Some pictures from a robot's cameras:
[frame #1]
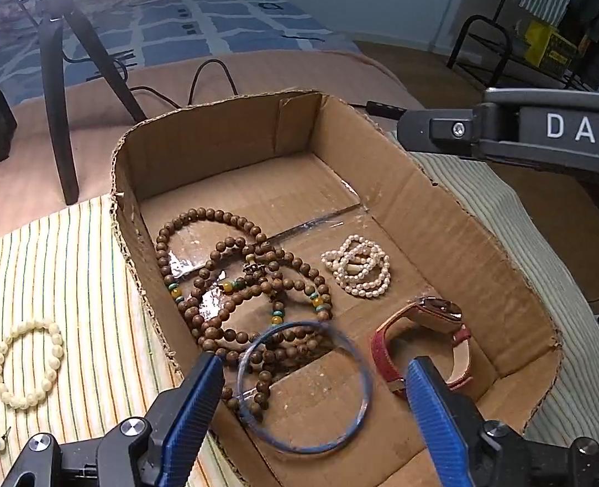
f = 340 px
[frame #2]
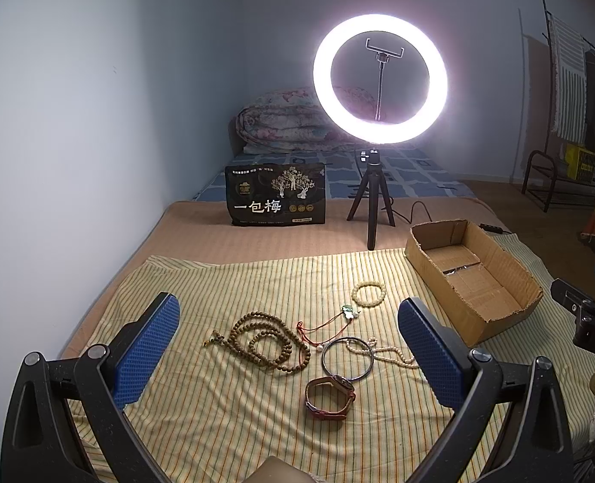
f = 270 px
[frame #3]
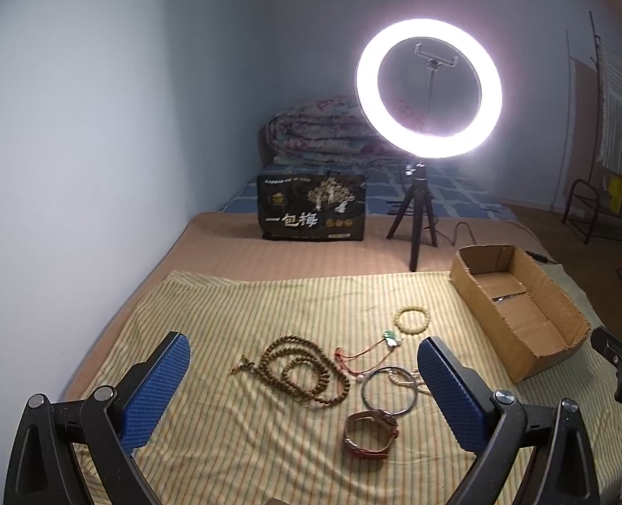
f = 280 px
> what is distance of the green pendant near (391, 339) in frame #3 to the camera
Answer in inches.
14.5 inches.
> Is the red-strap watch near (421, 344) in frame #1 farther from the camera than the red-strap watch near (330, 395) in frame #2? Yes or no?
No.
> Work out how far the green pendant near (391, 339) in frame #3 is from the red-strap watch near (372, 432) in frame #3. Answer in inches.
5.7 inches.
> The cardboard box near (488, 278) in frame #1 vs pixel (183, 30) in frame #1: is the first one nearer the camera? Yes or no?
Yes.
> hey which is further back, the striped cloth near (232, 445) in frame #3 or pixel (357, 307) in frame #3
Pixel (357, 307) in frame #3.
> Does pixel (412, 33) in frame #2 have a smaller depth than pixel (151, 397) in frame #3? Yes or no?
No.
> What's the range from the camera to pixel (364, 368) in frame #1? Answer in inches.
7.1 inches.
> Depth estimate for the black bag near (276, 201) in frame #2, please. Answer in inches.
24.3 inches.
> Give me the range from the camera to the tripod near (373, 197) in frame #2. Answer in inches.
21.1 inches.
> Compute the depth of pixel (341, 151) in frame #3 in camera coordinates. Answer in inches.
48.1 inches.
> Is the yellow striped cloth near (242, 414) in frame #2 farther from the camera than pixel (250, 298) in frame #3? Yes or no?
No.
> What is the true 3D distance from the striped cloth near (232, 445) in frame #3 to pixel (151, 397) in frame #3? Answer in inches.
9.7 inches.
